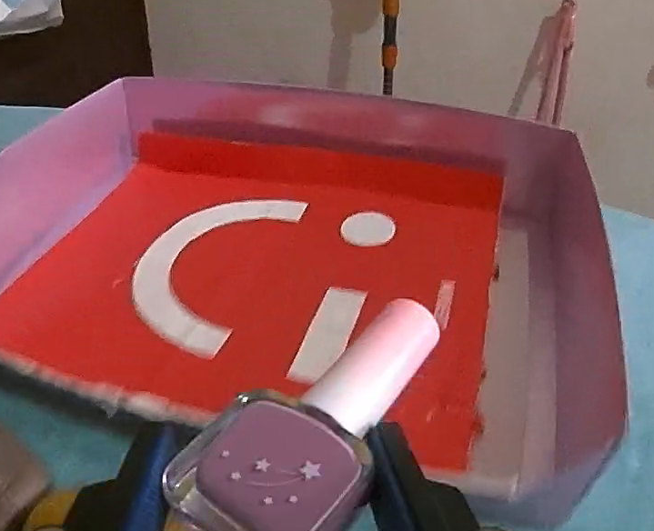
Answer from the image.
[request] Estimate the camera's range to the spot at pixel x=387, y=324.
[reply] 14.0 cm
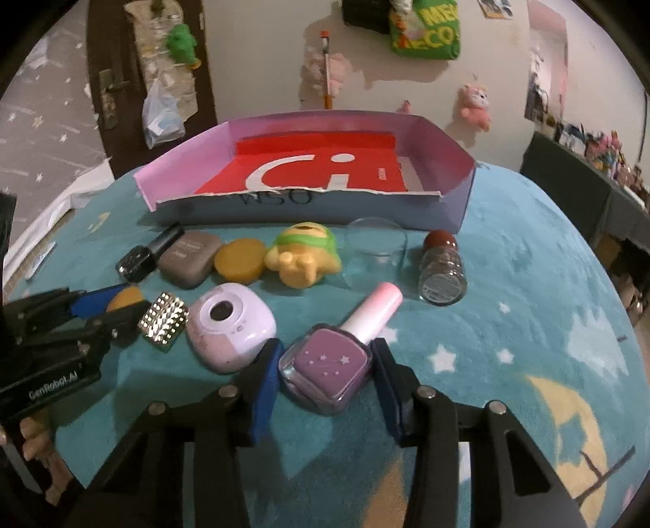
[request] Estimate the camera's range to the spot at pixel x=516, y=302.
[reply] 13.8 cm
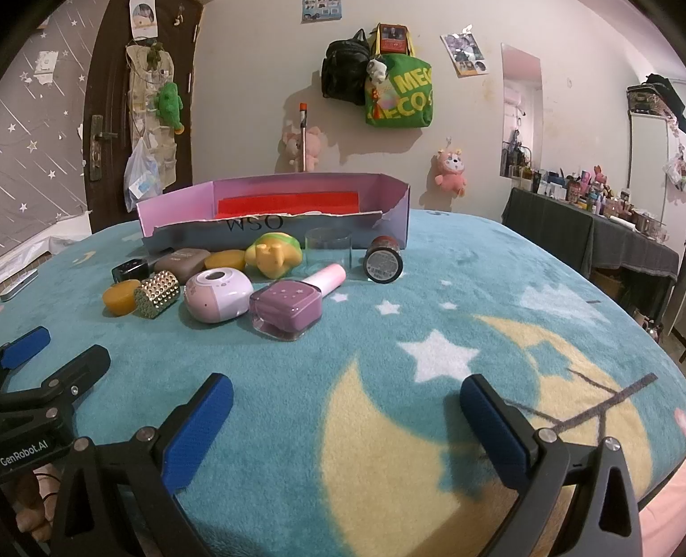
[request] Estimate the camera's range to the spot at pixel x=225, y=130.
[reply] 123.6 cm
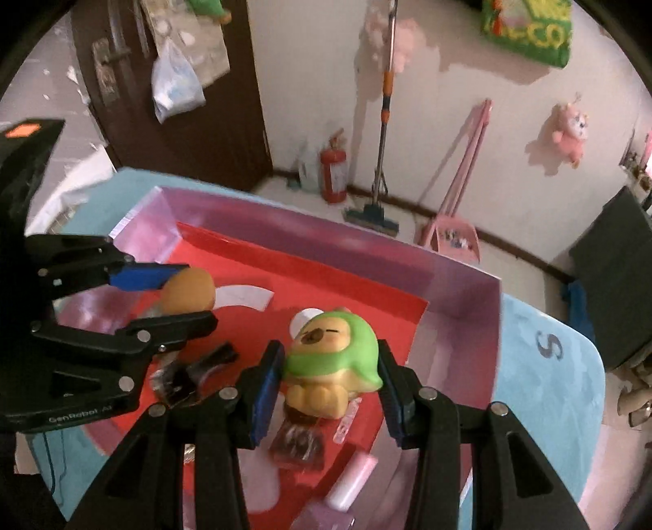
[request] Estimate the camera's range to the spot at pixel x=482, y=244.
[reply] 112.1 cm
